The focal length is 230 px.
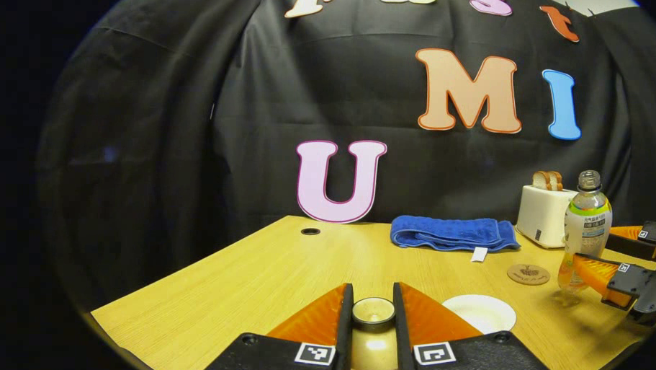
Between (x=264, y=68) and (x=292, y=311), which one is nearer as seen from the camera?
(x=292, y=311)

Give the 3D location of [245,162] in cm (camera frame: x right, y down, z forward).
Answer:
(-29.2, -8.6, 76.7)

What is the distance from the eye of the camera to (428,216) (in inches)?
26.84

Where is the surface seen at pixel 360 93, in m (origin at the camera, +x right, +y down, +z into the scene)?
(0.096, -0.343, 0.701)

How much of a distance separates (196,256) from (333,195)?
52.9 centimetres

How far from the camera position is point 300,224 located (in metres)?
0.706

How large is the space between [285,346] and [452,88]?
75.7 centimetres

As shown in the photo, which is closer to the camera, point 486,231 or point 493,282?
point 493,282

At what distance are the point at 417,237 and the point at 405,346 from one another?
0.481 meters

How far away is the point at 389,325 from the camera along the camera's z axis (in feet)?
0.336

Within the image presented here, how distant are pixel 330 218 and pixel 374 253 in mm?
271

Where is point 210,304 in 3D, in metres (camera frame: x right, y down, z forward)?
(-0.178, 0.187, 0.256)

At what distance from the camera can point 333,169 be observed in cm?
78.1

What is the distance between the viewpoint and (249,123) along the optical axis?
2.513 feet

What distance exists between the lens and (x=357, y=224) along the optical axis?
2.326ft

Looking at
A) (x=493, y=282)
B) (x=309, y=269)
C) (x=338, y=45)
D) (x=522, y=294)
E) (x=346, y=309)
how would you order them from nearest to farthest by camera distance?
(x=346, y=309) → (x=522, y=294) → (x=493, y=282) → (x=309, y=269) → (x=338, y=45)

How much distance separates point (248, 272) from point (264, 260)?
0.212ft

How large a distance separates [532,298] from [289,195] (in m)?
0.761

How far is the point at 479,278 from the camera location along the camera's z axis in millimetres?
311

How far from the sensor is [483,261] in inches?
14.81

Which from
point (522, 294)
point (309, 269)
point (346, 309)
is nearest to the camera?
point (346, 309)

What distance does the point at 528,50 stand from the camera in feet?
1.458
